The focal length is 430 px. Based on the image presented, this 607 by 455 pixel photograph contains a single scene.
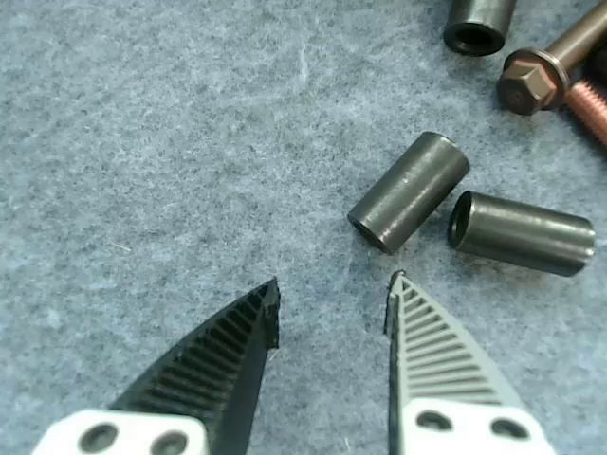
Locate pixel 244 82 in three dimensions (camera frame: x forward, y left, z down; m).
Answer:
(0.139, 0.019, -0.047)

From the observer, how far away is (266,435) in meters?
0.131

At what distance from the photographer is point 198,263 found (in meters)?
0.136

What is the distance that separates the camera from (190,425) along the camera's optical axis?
0.233 feet

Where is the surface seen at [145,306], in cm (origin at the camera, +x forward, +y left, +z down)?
(13.6, 5.0, 2.5)

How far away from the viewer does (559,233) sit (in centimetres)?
11.5

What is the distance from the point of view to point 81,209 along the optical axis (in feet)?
0.457

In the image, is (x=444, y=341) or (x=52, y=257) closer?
(x=444, y=341)

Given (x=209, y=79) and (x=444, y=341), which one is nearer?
(x=444, y=341)

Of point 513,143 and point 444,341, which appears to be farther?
point 513,143

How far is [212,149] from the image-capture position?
0.452 feet

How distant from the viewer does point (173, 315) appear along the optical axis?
0.444 ft

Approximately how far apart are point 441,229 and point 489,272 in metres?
0.019

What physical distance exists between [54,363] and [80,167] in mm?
63

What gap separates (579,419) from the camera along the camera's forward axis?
12.6 centimetres

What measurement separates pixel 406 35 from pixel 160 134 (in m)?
0.085

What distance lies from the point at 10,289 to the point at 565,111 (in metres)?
0.184

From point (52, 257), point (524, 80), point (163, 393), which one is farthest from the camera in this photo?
point (52, 257)

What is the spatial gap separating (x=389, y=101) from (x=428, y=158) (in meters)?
0.028

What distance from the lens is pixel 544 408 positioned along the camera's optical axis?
0.127 m

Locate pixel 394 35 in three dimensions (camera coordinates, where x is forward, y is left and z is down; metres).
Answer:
(0.137, -0.029, -0.061)

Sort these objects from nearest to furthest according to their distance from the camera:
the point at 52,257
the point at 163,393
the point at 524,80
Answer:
1. the point at 163,393
2. the point at 524,80
3. the point at 52,257

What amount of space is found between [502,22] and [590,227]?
6.2 centimetres
